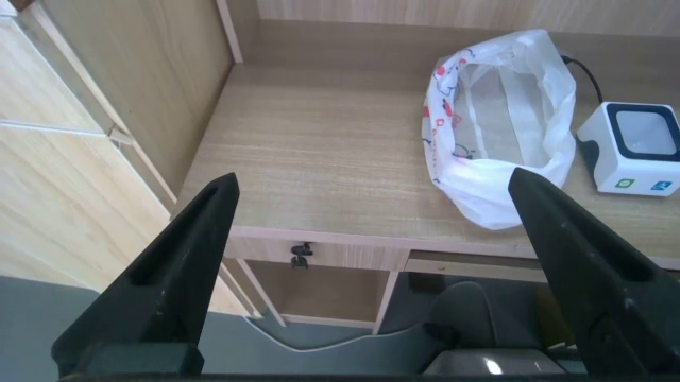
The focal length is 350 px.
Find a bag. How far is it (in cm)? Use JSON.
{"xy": [499, 117], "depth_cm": 53.6}
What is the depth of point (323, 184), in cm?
46.7
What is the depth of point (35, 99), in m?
0.33
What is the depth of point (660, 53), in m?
0.64
